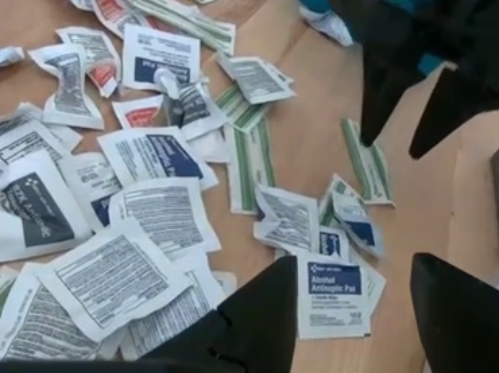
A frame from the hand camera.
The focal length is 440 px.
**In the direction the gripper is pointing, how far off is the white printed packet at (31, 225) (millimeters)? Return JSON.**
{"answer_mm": 87}

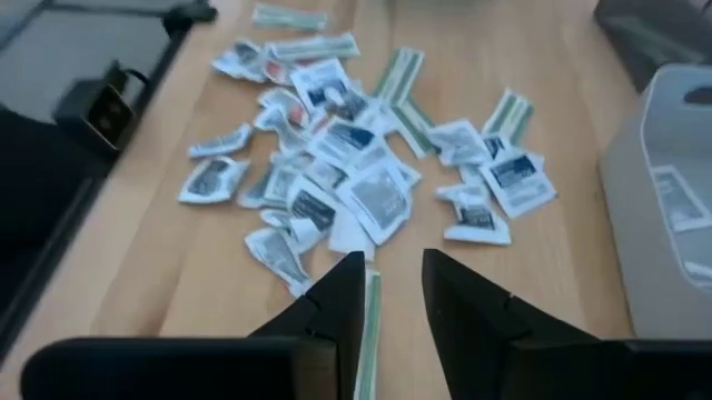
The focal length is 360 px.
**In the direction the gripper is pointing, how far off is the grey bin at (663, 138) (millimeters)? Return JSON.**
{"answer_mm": 201}

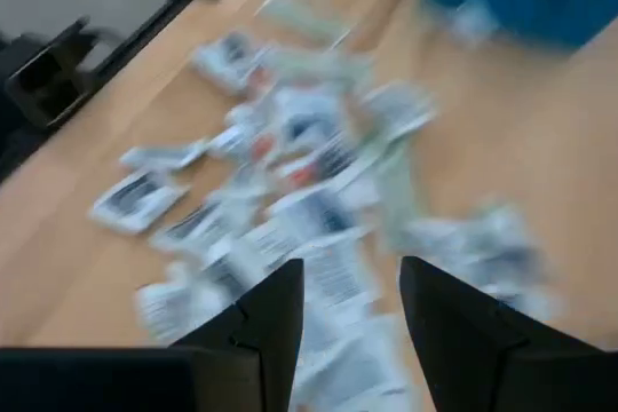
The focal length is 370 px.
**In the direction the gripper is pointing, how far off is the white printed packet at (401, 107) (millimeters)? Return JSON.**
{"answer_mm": 216}

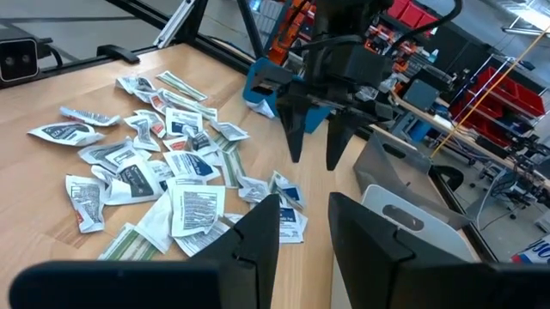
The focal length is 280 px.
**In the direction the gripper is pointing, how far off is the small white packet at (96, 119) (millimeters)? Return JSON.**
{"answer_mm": 215}

